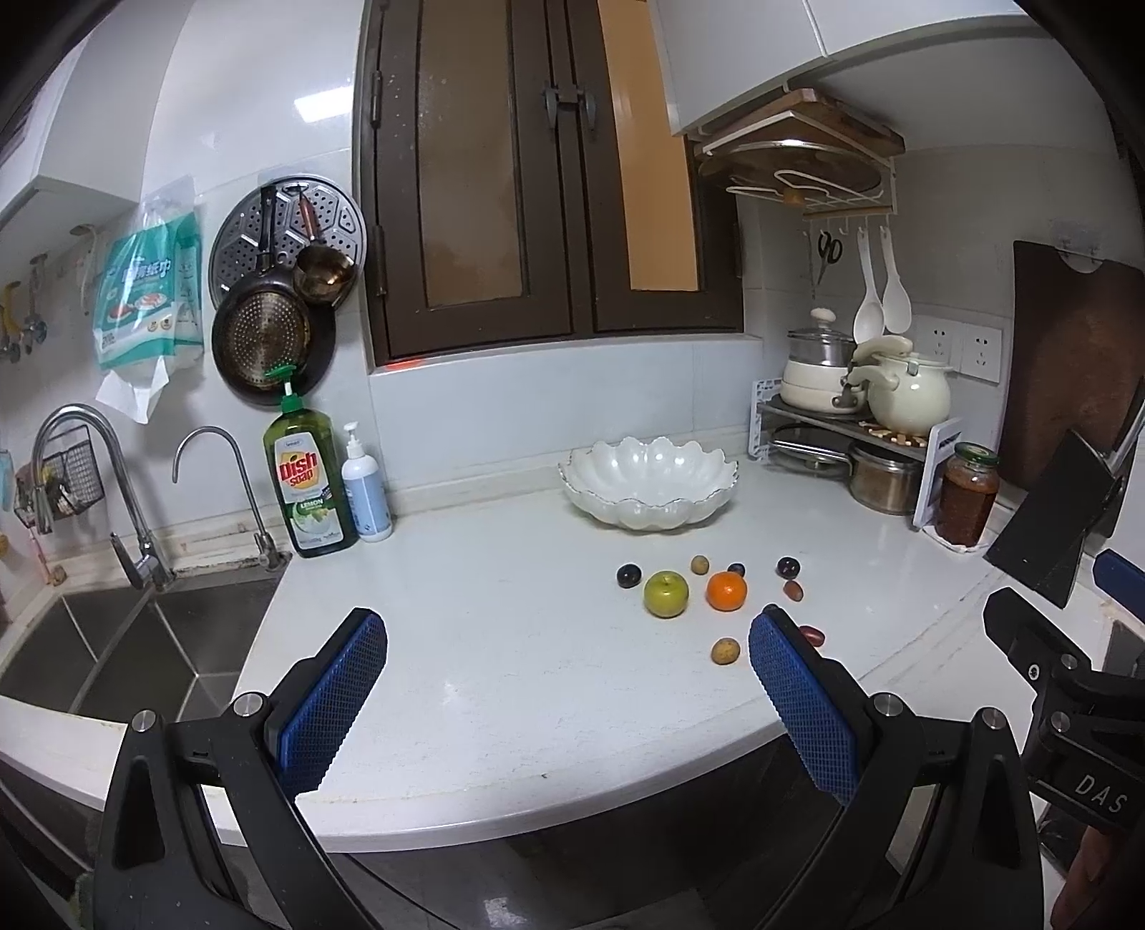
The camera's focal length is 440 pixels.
Operator: Would a person carrying the empty white scalloped bowl @ [647, 483] over to the dish soap bottle have to move it toward the right or the left side of the photo?
A) right
B) left
Robot: B
Operator: Considering the gripper fingers open to 10 cm, is the green apple too wide to fit between them?
A) No
B) Yes
Robot: A
Operator: Moving the green apple horizontally to reach the dish soap bottle: right or left?
A) left
B) right
Robot: A
Operator: With the camera as the reference point, is the empty white scalloped bowl @ [647, 483] closer or farther than the green apple?
A) closer
B) farther
Robot: B
